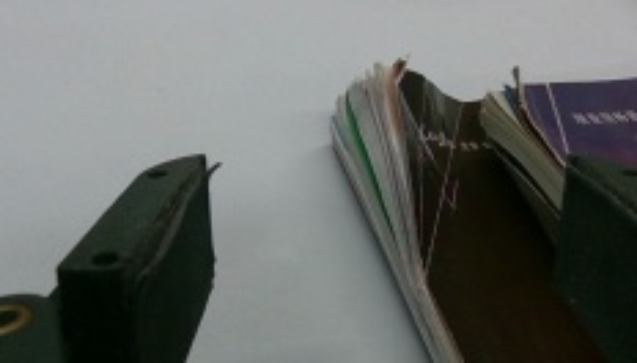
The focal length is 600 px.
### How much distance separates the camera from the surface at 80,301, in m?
It's about 0.069 metres away.

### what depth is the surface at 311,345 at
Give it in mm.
Close to 133 millimetres.

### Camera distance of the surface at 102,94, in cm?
18.5 centimetres.

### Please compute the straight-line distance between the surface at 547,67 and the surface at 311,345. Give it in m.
That's roughly 0.140 metres.

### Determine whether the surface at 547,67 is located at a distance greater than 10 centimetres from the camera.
yes

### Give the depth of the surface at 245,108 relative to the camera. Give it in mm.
Maybe 185 millimetres.

